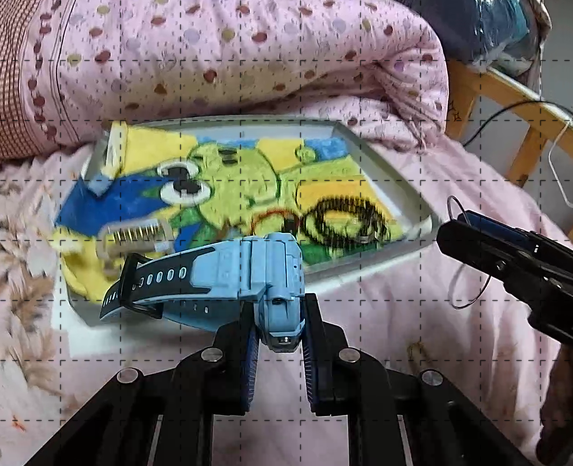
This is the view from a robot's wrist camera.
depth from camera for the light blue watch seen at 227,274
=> Estimated at 3.6 inches.
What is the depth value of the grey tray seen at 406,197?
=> Approximately 12.4 inches.
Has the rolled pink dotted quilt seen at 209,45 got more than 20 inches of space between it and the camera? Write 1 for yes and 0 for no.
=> 0
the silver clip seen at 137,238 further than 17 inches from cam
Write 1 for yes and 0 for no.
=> 0
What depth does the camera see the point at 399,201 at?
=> About 12.7 inches.
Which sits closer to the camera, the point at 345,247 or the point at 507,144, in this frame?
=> The point at 345,247, by the look of it.
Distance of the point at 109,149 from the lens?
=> Maybe 10.5 inches.
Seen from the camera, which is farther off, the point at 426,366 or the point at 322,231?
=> Probably the point at 322,231.
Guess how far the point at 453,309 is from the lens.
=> I'd say 8.7 inches.
